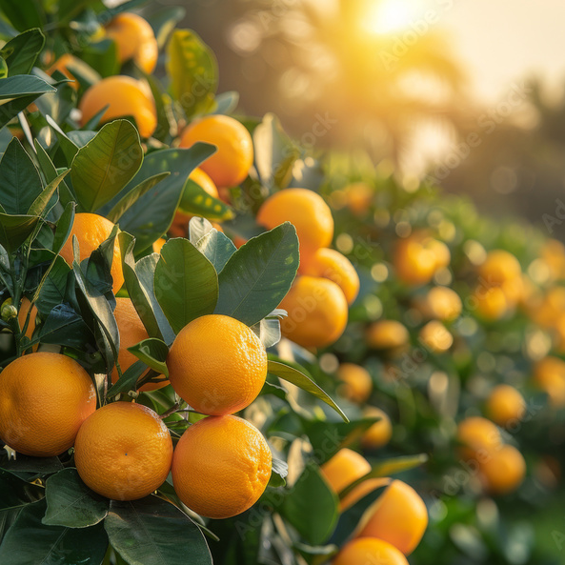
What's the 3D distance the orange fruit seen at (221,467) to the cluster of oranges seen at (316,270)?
31.8cm
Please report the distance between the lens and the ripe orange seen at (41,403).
55.4cm
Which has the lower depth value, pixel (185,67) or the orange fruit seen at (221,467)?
the orange fruit seen at (221,467)
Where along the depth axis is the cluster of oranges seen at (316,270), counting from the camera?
83.9cm
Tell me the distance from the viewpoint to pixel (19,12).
86.4cm
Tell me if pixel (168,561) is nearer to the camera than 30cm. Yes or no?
no
